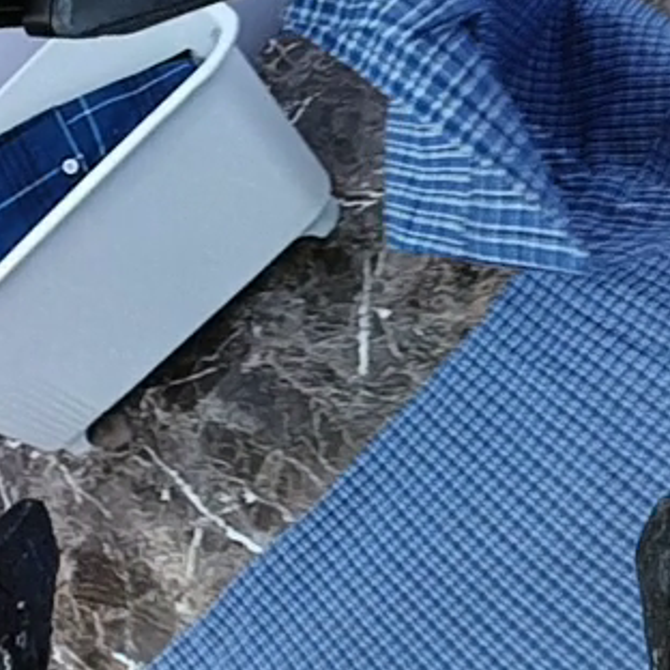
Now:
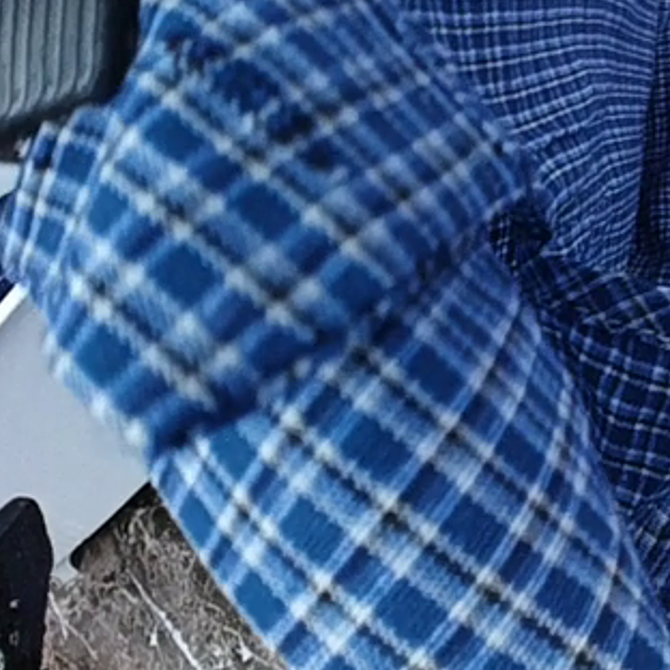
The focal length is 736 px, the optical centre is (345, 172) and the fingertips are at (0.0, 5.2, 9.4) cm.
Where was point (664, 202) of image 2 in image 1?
[600, 141]
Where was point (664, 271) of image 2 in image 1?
[594, 185]
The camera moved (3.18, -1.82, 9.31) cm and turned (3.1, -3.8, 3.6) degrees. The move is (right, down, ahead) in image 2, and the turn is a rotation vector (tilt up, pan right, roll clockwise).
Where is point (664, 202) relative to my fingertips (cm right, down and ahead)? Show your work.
Match in image 1: (600, 141)
Lens distortion: too large to triangulate
Depth by eye ~ 29.3 cm
Right of the camera ~ 13.6 cm
Down from the camera ~ 1.3 cm
From the fingertips = (right, down, depth) - fingertips = (13.6, 1.3, 29.3) - (0.0, 5.2, 9.4) = (13.6, -3.9, 19.9) cm
Is that point where the fingertips would close? no
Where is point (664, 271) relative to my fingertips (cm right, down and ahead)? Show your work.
Match in image 1: (594, 185)
Lens distortion: too large to triangulate
Depth by eye ~ 28.5 cm
Right of the camera ~ 13.3 cm
Down from the camera ~ 4.1 cm
From the fingertips = (right, down, depth) - fingertips = (13.3, 4.1, 28.5) - (0.0, 5.2, 9.4) = (13.3, -1.1, 19.1) cm
Is that point where the fingertips would close? no
